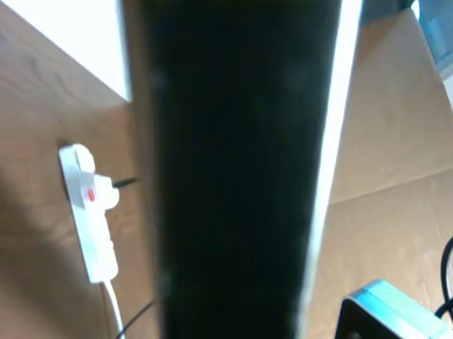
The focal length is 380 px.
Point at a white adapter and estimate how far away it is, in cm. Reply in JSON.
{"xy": [91, 193], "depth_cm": 54.1}
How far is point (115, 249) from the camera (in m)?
0.671
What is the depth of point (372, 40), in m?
0.962
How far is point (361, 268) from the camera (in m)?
0.922
